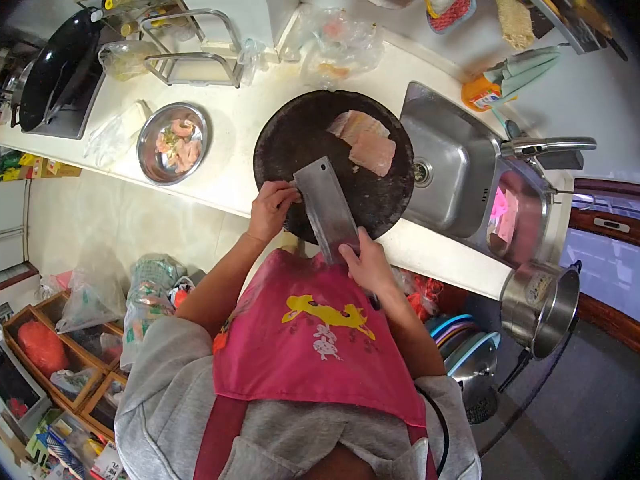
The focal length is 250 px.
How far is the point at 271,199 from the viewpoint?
46.5 centimetres

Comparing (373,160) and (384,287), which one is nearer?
(384,287)

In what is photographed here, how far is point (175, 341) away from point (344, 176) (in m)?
0.455

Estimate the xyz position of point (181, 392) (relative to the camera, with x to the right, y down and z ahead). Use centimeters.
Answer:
(-13.6, 15.1, 18.0)

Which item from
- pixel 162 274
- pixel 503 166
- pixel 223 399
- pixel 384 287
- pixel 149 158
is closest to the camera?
pixel 223 399

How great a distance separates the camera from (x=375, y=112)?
509 millimetres

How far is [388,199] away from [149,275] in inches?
50.98

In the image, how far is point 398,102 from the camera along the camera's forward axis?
20.78 inches

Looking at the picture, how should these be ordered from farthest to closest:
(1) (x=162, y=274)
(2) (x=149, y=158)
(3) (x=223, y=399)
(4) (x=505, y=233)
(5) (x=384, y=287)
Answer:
(1) (x=162, y=274)
(4) (x=505, y=233)
(2) (x=149, y=158)
(5) (x=384, y=287)
(3) (x=223, y=399)

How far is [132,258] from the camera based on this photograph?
132.2cm

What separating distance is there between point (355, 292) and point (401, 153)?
334 millimetres

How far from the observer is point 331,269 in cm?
63.8

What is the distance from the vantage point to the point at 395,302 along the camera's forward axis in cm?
40.6

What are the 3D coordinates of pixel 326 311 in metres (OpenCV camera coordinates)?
(0.011, 0.118, 0.398)

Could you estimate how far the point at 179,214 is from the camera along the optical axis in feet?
4.569

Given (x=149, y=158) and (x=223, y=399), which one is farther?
(x=149, y=158)

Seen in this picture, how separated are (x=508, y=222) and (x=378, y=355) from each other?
887 mm

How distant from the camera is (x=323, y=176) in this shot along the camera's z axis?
0.457 meters

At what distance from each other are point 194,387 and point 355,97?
2.006 feet

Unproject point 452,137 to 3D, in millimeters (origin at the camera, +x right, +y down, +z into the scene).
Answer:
(512, -391, 786)

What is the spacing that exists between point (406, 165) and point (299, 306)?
15.41 inches

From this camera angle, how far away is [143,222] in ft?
4.423
